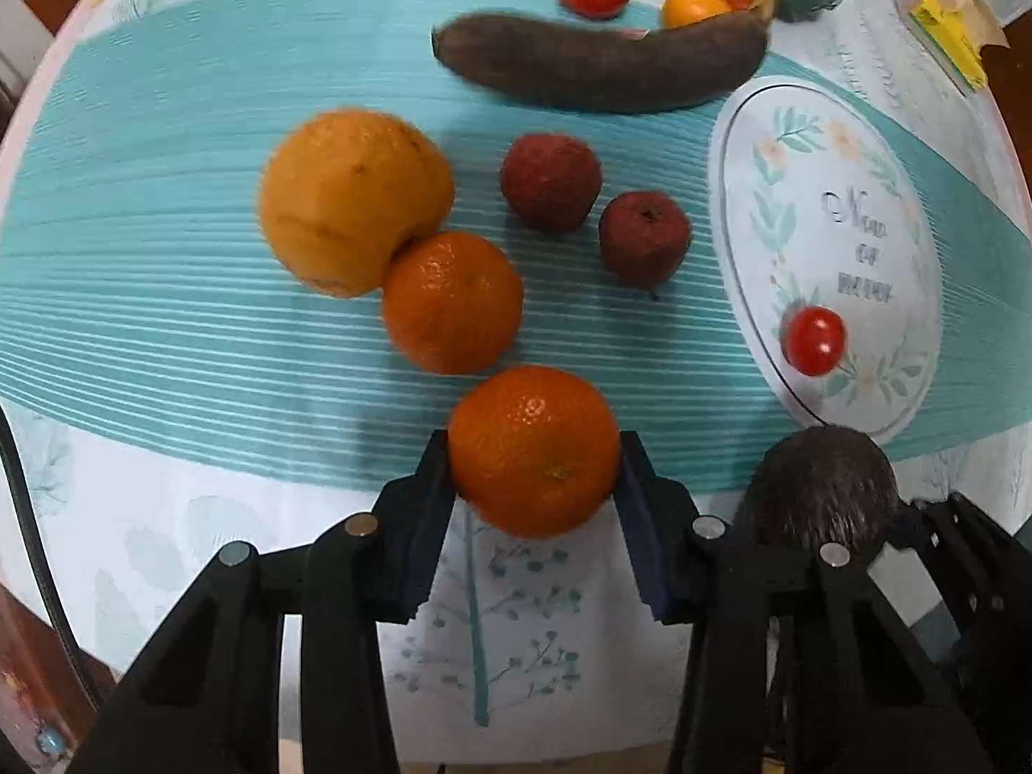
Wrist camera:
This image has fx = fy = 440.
The width of the small orange fruit located at column 532, row 440 is 0.042 meters.
Measured from the camera, the small orange fruit located at column 532, row 440 is 0.096 meters away.
